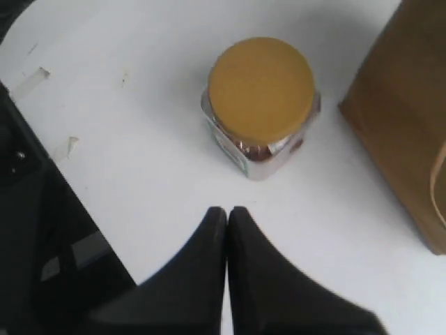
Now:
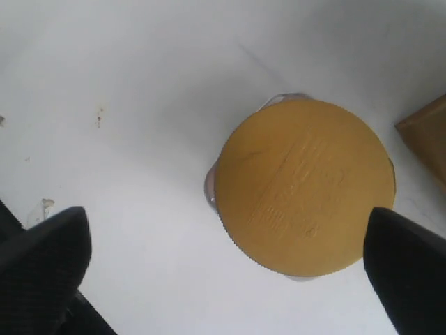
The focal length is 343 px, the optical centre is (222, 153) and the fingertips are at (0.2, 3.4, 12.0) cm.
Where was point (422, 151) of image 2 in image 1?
[353, 118]
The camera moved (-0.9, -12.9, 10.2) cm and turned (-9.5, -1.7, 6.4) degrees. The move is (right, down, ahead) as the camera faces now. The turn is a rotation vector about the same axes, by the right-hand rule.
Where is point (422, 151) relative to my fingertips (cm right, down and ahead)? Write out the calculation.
Match in image 1: (353, 118)
Lens distortion: small
Corrected for the turn = (353, 118) rotated by (9.5, 1.7, -6.4) degrees = (361, 42)
Disparity in y = 42 - 151 = -109 px
Pixels from centre = 42 - 153 = -111 px
Depth = (focal length × move down - pixels from centre × move ahead) / disparity = (343 × (-12.9) - (-111) × 10.2) / (-109) = (-4424.7 - (-1132.2)) / (-109) = -3292.5 / (-109) = 30.2 cm
Right of the camera = (x - centre x) × depth / focal length = (422 - 222) × 30.2 / 343 = 17.6 cm
Down from the camera = (y - centre y) × depth / focal length = (151 - 153) × 30.2 / 343 = -0.2 cm
From the fingertips = (right, down, depth) - fingertips = (17.6, -0.2, 30.2) - (0.2, 3.4, 12.0) = (17.4, -3.6, 18.2) cm
Would closing now pinch that exact spot? no
